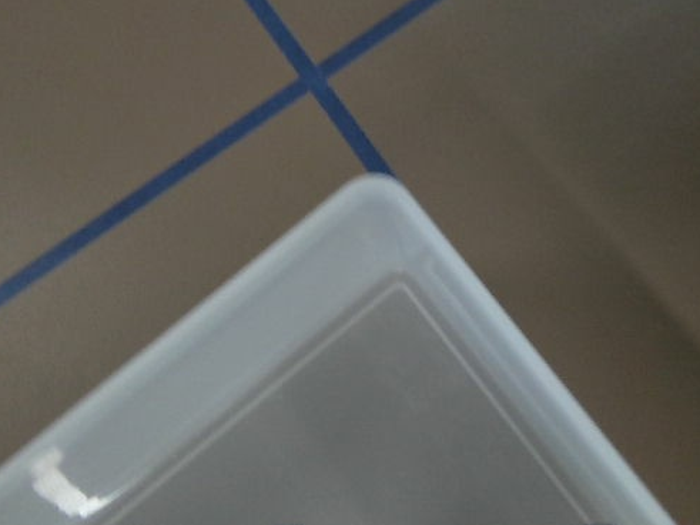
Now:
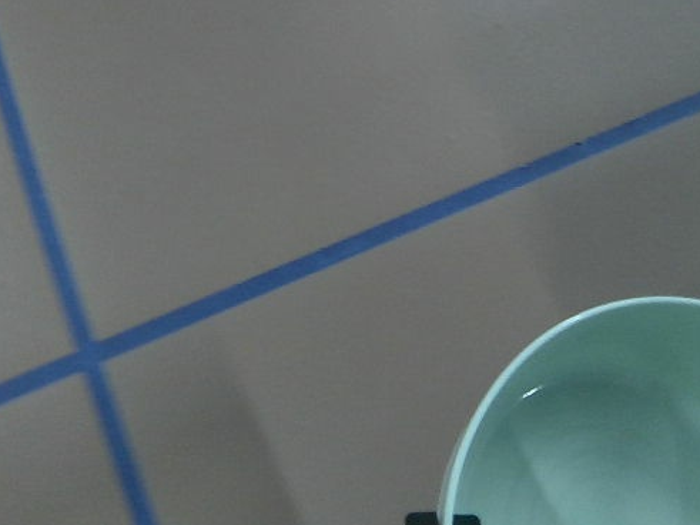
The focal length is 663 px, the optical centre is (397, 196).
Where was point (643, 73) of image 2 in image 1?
out of view
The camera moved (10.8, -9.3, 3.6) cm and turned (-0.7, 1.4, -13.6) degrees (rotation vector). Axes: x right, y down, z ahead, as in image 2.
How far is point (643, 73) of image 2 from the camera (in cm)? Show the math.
Same point in image 1: out of view, so can't triangulate
Estimated depth: about 35.3 cm
